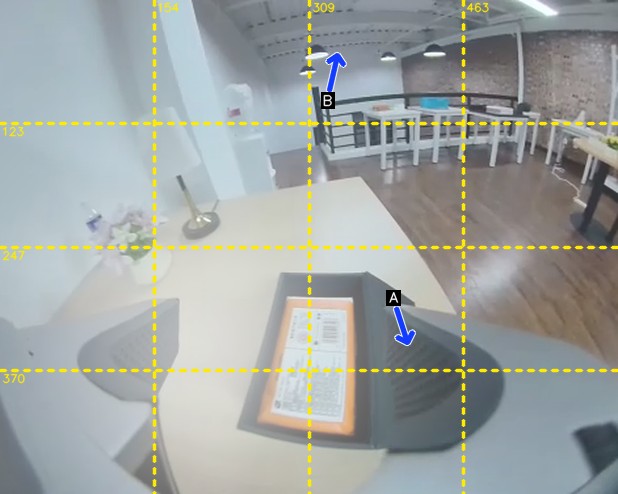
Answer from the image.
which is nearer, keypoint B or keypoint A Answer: Keypoint A.
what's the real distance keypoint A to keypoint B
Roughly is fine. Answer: 252 inches.
